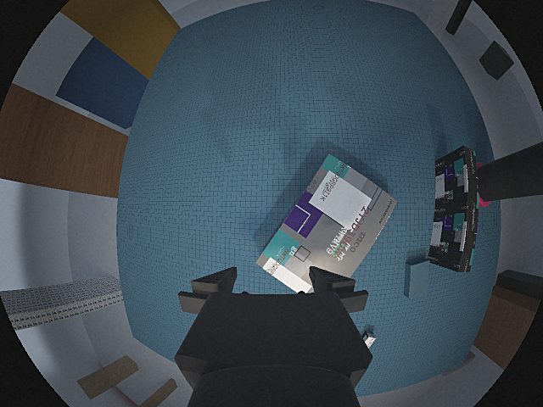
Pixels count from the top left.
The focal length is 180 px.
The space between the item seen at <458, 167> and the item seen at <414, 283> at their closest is 0.3 inches.
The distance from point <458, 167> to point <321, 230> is 9.3 inches.
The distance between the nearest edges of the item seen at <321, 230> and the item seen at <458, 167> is 3.9 inches.
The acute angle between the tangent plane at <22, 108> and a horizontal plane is 90°.
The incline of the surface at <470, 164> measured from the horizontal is 1°.
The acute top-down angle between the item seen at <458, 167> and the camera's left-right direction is 80°.
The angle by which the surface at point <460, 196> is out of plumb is 0°.
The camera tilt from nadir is 13°.
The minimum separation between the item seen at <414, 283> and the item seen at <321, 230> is 3.3 inches.
